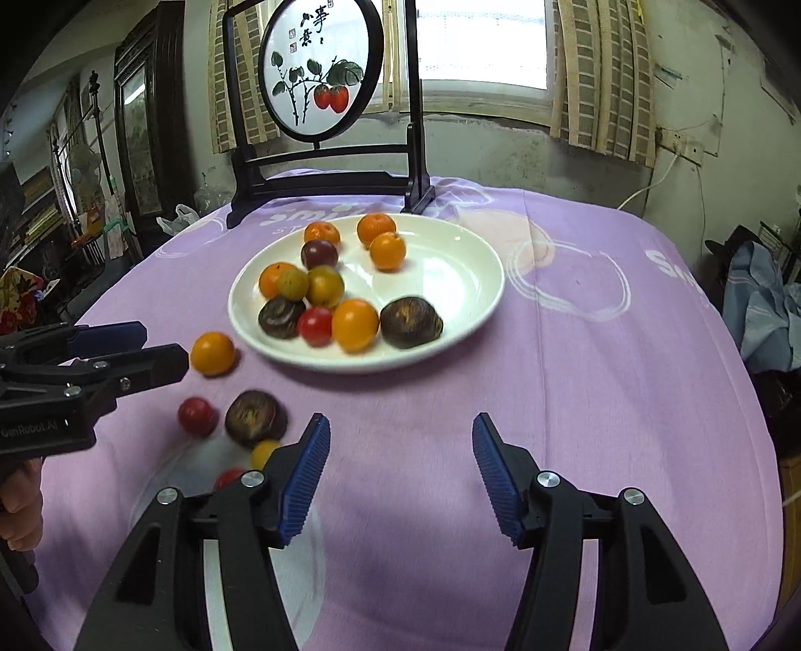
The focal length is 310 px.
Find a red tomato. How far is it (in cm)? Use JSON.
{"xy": [315, 322], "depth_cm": 22.6}
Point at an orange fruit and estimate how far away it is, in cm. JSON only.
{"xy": [354, 326], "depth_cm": 21.5}
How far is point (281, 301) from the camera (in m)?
0.246
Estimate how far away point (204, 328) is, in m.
0.274
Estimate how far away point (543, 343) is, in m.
0.235
